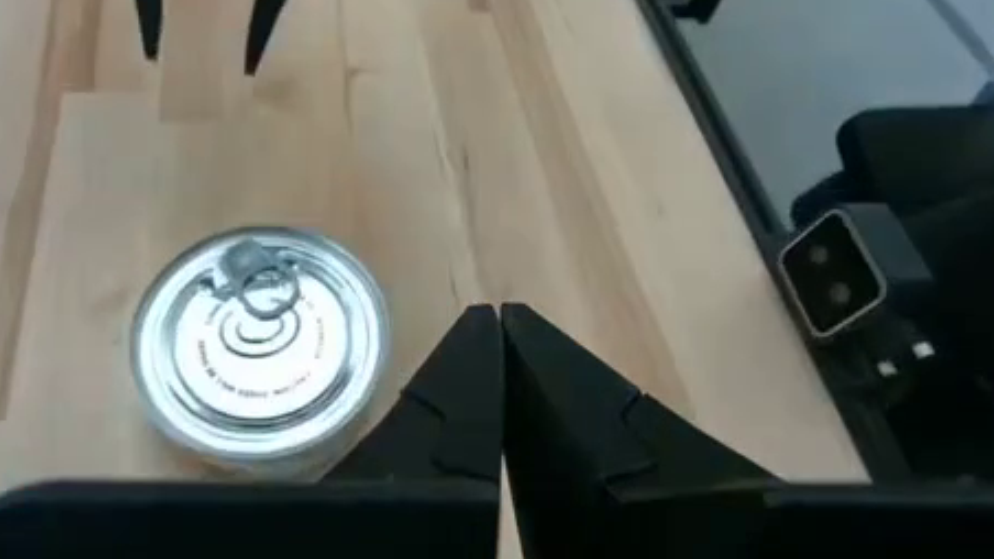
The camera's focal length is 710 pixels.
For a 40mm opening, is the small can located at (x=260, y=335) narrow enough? No
